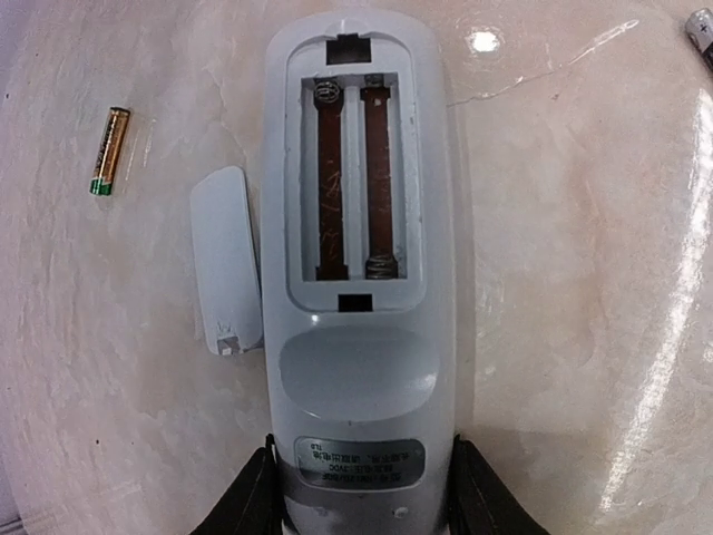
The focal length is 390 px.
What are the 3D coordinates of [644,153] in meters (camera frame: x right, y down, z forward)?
(0.069, -0.028, 0.075)

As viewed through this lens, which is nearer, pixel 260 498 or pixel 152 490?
pixel 260 498

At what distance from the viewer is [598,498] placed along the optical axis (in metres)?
0.079

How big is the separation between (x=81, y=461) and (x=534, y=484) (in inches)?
10.71

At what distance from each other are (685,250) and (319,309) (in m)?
0.087

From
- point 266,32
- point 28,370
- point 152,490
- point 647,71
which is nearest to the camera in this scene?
point 647,71

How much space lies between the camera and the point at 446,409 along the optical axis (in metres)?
0.080

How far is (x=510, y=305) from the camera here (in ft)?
0.298

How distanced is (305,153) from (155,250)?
0.098m

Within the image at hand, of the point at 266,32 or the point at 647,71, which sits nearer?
the point at 647,71

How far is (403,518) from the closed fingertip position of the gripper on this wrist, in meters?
0.020

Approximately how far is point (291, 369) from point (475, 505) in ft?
0.157

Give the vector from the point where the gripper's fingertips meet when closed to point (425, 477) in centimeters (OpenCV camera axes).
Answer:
(1.4, -0.4, -1.6)

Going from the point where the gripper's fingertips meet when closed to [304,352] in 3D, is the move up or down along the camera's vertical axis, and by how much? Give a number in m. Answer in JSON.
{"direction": "up", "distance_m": 0.033}

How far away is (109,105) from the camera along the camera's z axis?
0.168 meters

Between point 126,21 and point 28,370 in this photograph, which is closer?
point 126,21

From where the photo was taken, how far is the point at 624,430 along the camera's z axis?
0.254 feet

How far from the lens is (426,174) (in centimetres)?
7.8

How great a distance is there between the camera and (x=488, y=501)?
65mm

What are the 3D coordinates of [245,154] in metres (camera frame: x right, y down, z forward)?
(-0.038, -0.038, 0.125)

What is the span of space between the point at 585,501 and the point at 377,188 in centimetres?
9.8

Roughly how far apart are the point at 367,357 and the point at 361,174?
3.8 cm

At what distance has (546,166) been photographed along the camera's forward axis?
3.38 inches

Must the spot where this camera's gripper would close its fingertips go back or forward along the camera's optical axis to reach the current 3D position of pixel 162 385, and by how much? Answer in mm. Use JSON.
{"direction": "forward", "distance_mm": 54}

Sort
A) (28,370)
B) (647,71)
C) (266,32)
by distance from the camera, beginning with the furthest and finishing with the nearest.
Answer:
(28,370)
(266,32)
(647,71)

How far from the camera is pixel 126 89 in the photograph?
0.161 metres

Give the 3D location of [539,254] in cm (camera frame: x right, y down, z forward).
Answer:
(4.4, -0.3, 8.7)
